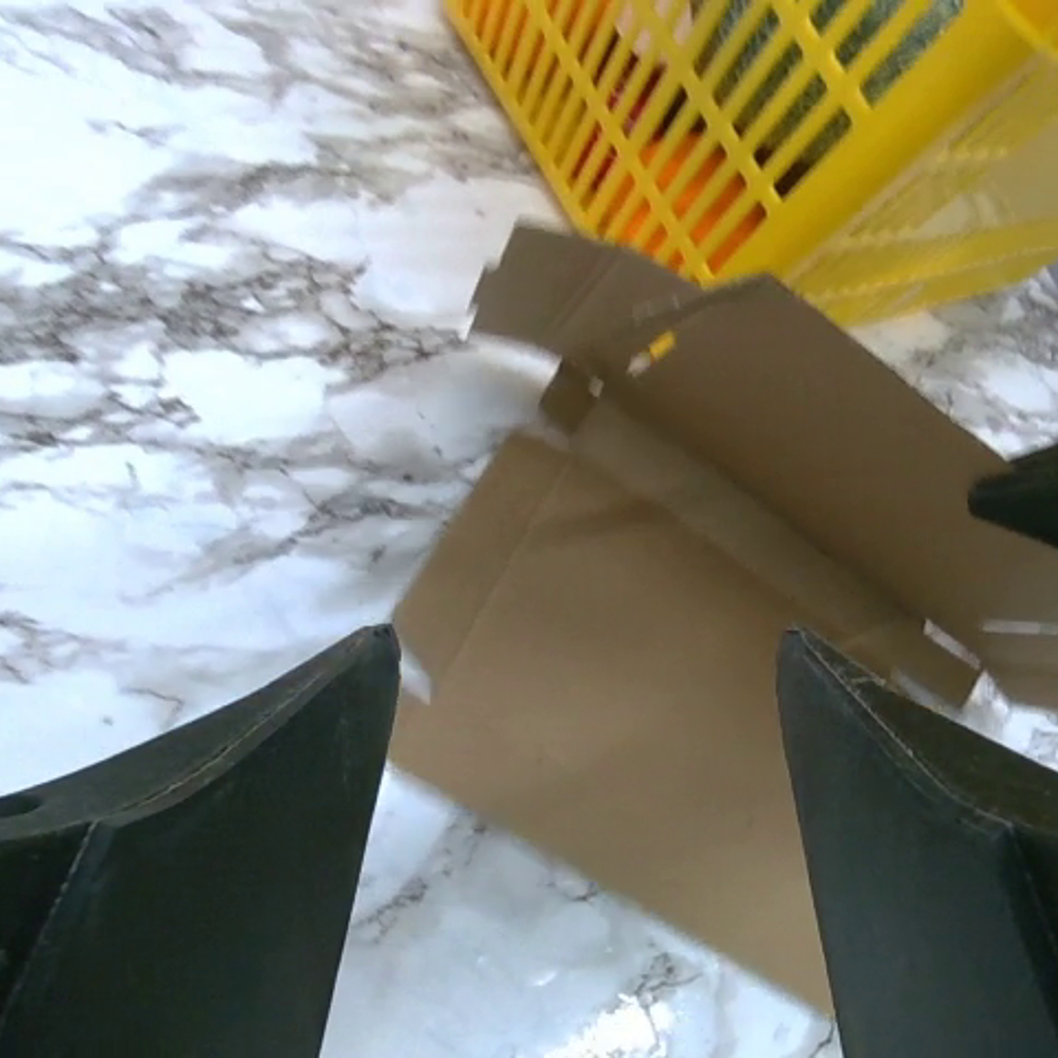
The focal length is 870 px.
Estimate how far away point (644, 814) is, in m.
0.32
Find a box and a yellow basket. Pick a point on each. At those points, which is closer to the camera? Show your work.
Box: pixel (739, 483), depth ≈ 38.1 cm
Yellow basket: pixel (895, 155), depth ≈ 28.8 cm
Compare the depths: 28.8 < 38.1
Closer: yellow basket
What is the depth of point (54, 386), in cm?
28.5
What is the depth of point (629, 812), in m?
0.32
